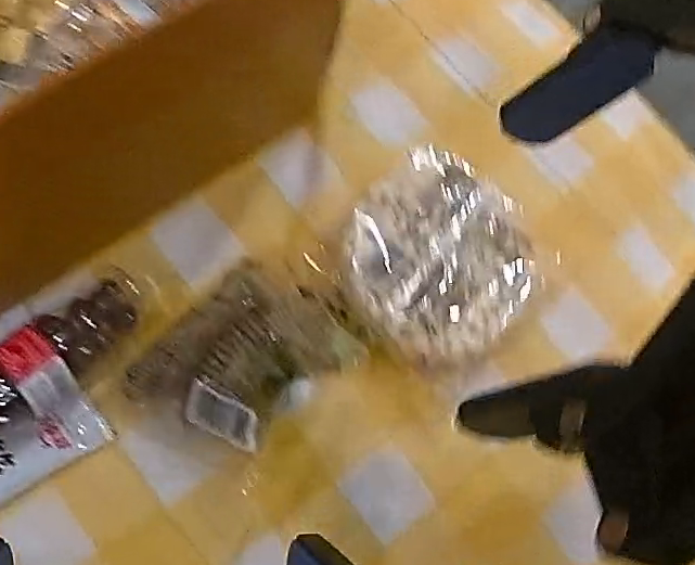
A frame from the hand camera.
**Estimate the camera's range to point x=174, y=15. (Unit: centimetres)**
~21.6 cm

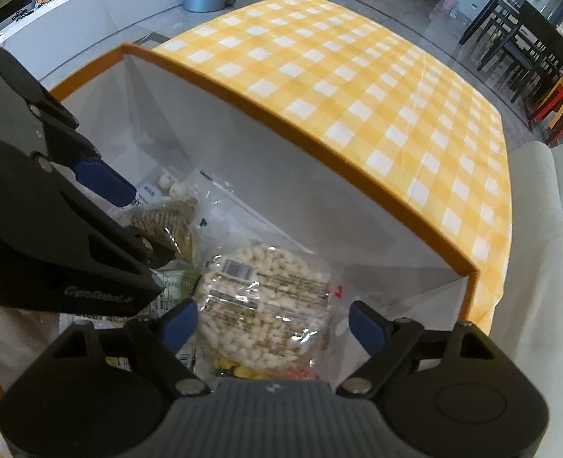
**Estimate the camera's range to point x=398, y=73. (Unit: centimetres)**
~40.8 cm

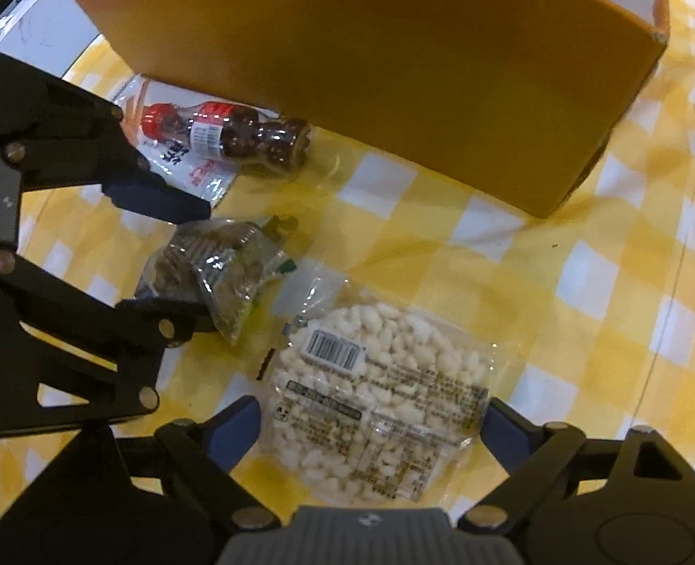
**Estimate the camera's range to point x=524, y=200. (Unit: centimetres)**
~15.9 cm

